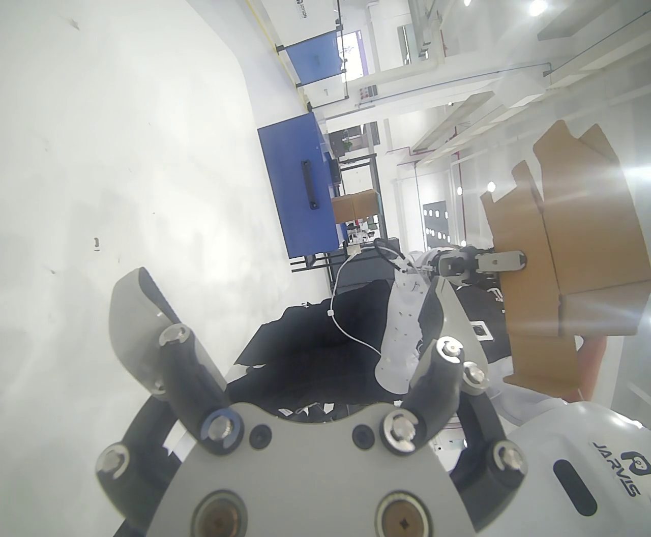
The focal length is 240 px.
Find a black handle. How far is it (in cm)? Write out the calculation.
Position in the image: (306, 167)
Edge pixels: (304, 160), (314, 209)
Size in the image = sqrt((314 - 304)^2 + (209 - 160)^2) = 50 px
True size ≈ 13.7 cm
Distance = focal length * true size / size in the image = 240 * 13.7 / 50 = 65.8 cm
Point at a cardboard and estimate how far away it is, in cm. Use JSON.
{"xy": [550, 306], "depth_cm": 22.5}
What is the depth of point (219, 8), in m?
2.060
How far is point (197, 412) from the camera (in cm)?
6.4
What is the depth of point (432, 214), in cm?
709.1
